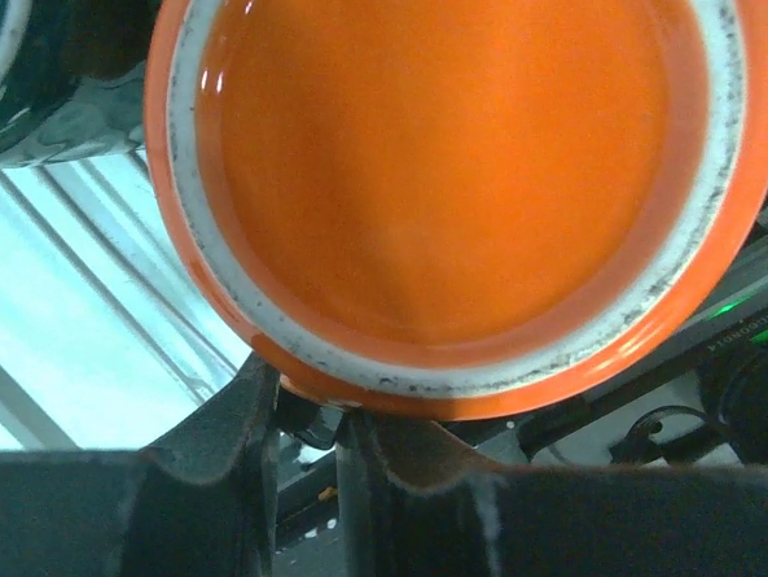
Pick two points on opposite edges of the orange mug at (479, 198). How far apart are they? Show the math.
Physical span ≈ 9.9 cm
Edges: (158, 198), (763, 198)
Span in pixels = 763 - 158 = 605 px
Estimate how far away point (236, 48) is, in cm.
9.9
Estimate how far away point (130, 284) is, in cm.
25.3
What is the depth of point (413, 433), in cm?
8.7
